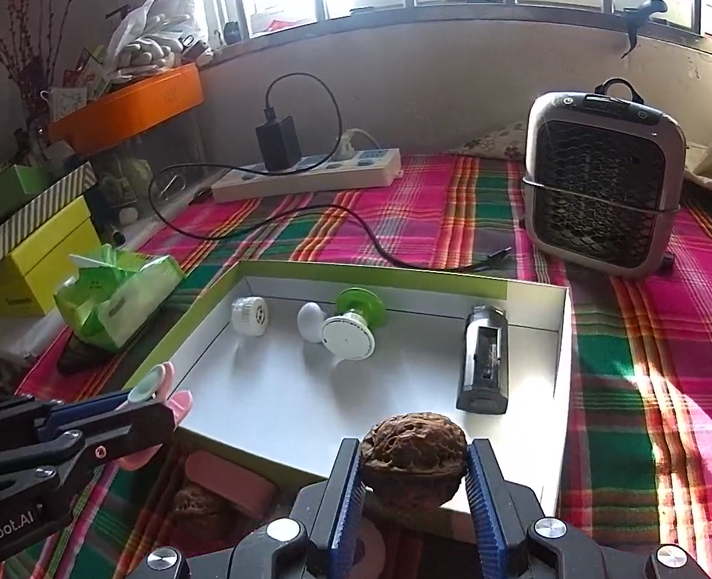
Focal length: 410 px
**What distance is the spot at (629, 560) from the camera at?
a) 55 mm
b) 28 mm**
a

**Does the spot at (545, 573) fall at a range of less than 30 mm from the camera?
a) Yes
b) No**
b

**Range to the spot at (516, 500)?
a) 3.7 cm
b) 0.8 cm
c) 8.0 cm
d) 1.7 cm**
c

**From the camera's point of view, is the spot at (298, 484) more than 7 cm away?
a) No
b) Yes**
b

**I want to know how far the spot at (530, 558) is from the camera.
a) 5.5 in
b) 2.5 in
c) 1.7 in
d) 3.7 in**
b

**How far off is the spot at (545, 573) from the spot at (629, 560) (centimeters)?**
1.9 cm

